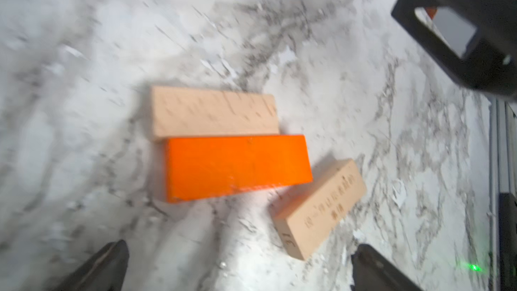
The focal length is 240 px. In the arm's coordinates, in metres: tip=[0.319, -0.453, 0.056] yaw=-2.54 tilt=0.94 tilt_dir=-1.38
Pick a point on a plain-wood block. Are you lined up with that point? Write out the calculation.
Plain-wood block: pixel (212, 113)
Spot straight below the gripper: (201, 243)
Offset right in the picture ≈ -0.003 m
Offset up in the picture ≈ 0.064 m
Picture right, in the arm's axes = (cos(yaw), sin(yaw)) = (cos(-2.54), sin(-2.54)) = (-0.824, -0.566)
Picture up, in the arm's axes = (-sin(yaw), cos(yaw)) = (0.566, -0.824)
Move = offset right * picture right + offset up * picture up = -0.003 * (-0.824, -0.566) + 0.064 * (0.566, -0.824) = (0.039, -0.051) m
New position = tip + move = (0.319, -0.453) + (0.039, -0.051) = (0.358, -0.504) m
Distance to move = sqrt(0.039^2 + (-0.051)^2) = 0.064 m
Lined up (within 0.02 m)? 0.064 >= 0.02, so no
